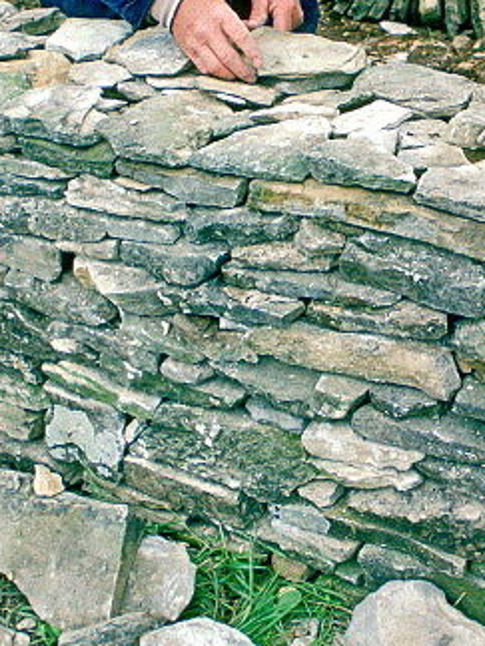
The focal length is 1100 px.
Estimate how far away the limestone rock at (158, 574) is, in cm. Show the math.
Edge pixels: (173, 541), (153, 616)
True span ≈ 20.4 cm
Apparent span = √((173 − 153)² + (616 − 541)²) = 78 px
Distance = focal length × true span / apparent span = 1100 × 20.4 / 78 = 287.7 cm
